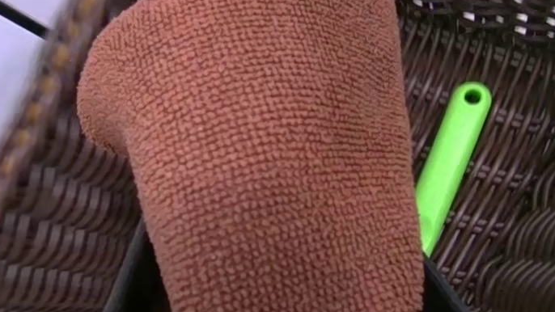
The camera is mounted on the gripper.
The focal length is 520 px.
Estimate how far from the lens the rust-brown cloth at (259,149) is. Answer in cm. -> Maybe 7.1 centimeters.
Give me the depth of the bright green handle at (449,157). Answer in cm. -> It's about 20.9 centimeters away.
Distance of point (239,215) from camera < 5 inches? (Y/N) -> Y
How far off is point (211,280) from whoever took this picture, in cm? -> Approximately 7.0 centimeters.
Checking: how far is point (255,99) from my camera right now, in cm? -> About 7.2 centimeters from the camera.
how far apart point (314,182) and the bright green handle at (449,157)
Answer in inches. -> They're about 5.9 inches apart.
